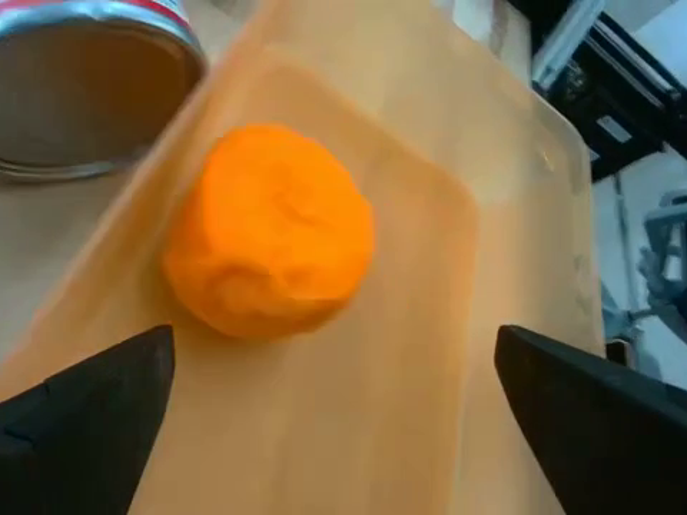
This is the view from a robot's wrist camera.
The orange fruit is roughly 6.1 centimetres across.
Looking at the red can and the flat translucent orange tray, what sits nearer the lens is the red can.
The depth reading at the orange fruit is 14.3 centimetres.
